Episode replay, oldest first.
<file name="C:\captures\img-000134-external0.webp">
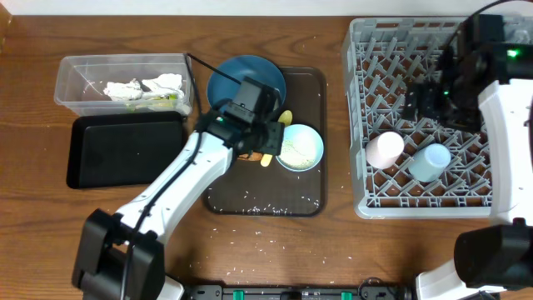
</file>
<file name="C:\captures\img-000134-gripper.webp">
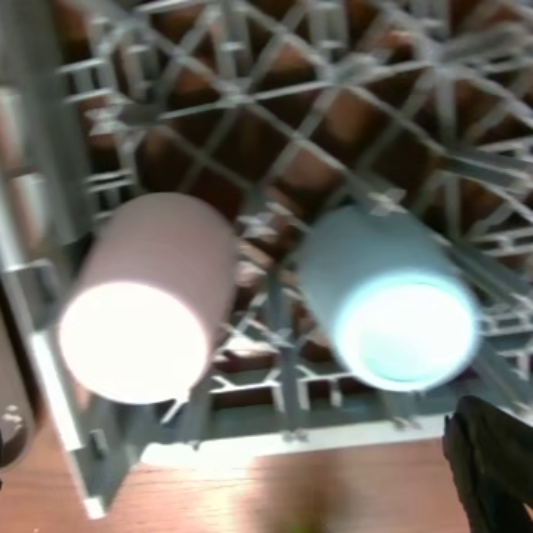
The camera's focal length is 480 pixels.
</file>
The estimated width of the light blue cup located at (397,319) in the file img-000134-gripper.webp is 2.4 inches.
